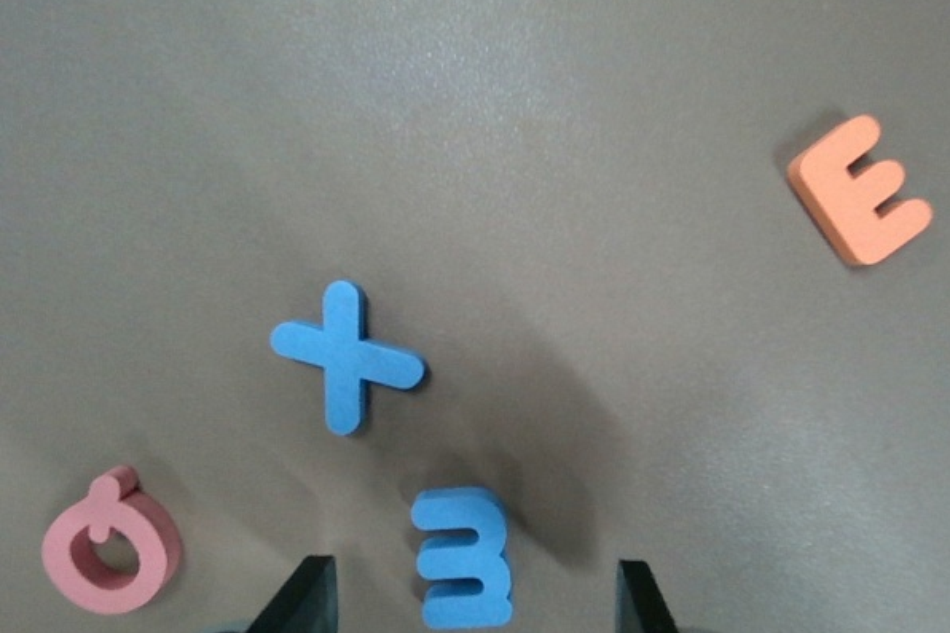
Check the wrist cam and decide if the hand goes up or down to aim at the blue cross-shaped letter at (353,361).
up
Fingertips to the orange letter at (840,200), what's the distance? Round it.
14 centimetres
Relative to the TCP, is the blue cross-shaped letter at (353,361) off to the right?
no
Depth estimate for the blue cross-shaped letter at (353,361), please. Round it.
15 centimetres
